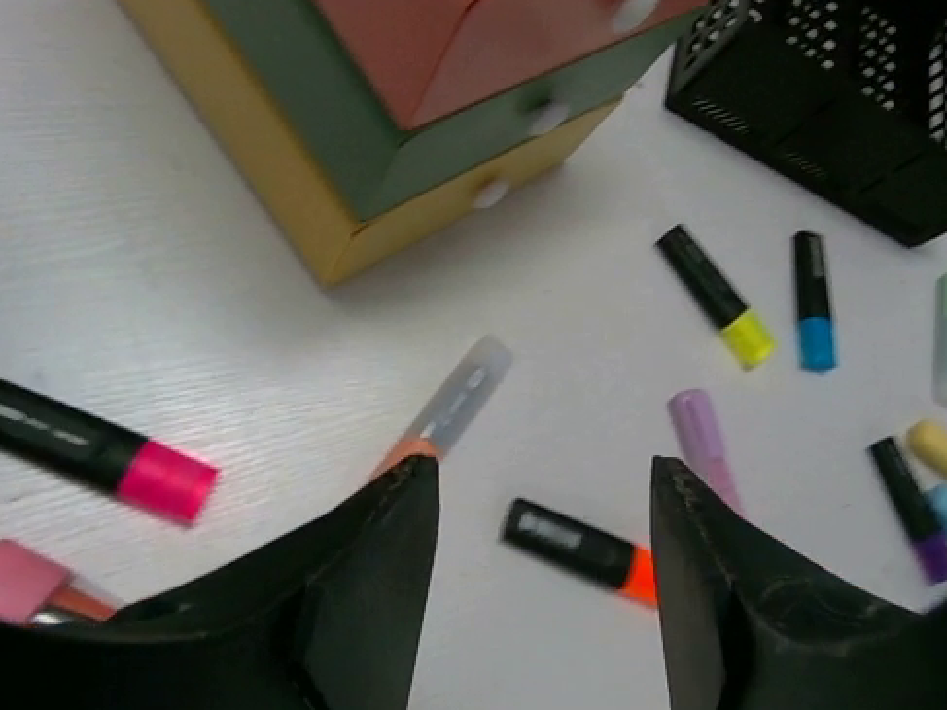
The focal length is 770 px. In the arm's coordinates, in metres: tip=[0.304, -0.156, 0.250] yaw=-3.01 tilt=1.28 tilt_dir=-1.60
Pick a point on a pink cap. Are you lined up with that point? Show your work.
Pink cap: pixel (170, 485)
Where the gripper would land, going straight down: (306, 584)
Offset right in the picture: about -0.064 m
Offset up in the picture: about 0.035 m
Picture right, in the arm's axes = (cos(yaw), sin(yaw)) = (cos(-3.01), sin(-3.01)) = (-0.991, -0.131)
Picture up, in the arm's axes = (-sin(yaw), cos(yaw)) = (0.131, -0.991)
Move = offset right * picture right + offset up * picture up = -0.064 * (-0.991, -0.131) + 0.035 * (0.131, -0.991) = (0.068, -0.026) m
Goal = tip + move = (0.304, -0.156) + (0.068, -0.026) = (0.372, -0.182) m
Length of the move = sqrt(0.068^2 + (-0.026)^2) = 0.073 m
Lined up (within 0.02 m)? 0.073 >= 0.02, so no
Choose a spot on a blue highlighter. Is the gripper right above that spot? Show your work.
Blue highlighter: pixel (813, 316)
Where the gripper would land, going straight down: (306, 584)
Offset right in the picture: about 0.317 m
Offset up in the picture: about 0.200 m
Picture right, in the arm's axes = (cos(yaw), sin(yaw)) = (cos(-3.01), sin(-3.01)) = (-0.991, -0.131)
Picture up, in the arm's axes = (-sin(yaw), cos(yaw)) = (0.131, -0.991)
Move = offset right * picture right + offset up * picture up = 0.317 * (-0.991, -0.131) + 0.200 * (0.131, -0.991) = (-0.288, -0.240) m
Goal = tip + move = (0.304, -0.156) + (-0.288, -0.240) = (0.016, -0.396) m
Length of the move = sqrt((-0.288)^2 + (-0.240)^2) = 0.375 m
Lined up (within 0.02 m)? 0.375 >= 0.02, so no
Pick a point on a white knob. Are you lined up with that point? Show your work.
White knob: pixel (636, 4)
Where the gripper would land, going straight down: (306, 584)
Offset right in the picture: about 0.057 m
Offset up in the picture: about 0.192 m
Picture right, in the arm's axes = (cos(yaw), sin(yaw)) = (cos(-3.01), sin(-3.01)) = (-0.991, -0.131)
Picture up, in the arm's axes = (-sin(yaw), cos(yaw)) = (0.131, -0.991)
Move = offset right * picture right + offset up * picture up = 0.057 * (-0.991, -0.131) + 0.192 * (0.131, -0.991) = (-0.031, -0.198) m
Goal = tip + move = (0.304, -0.156) + (-0.031, -0.198) = (0.273, -0.354) m
Length of the move = sqrt((-0.031)^2 + (-0.198)^2) = 0.200 m
Lined up (within 0.02 m)? 0.200 >= 0.02, so no
